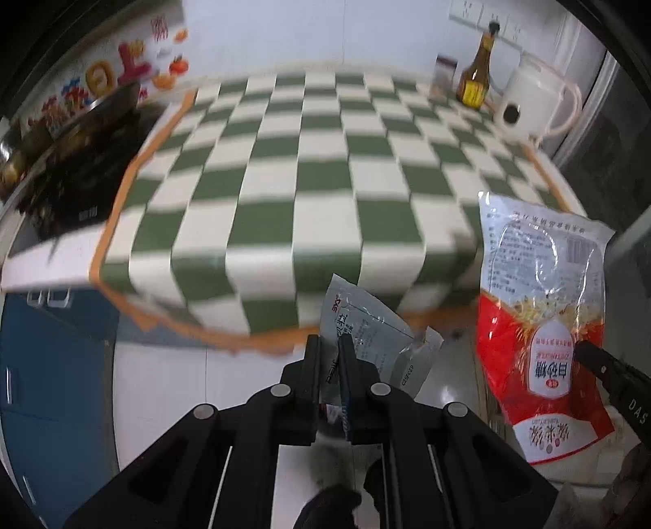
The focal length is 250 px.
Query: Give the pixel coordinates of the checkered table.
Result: 309,171
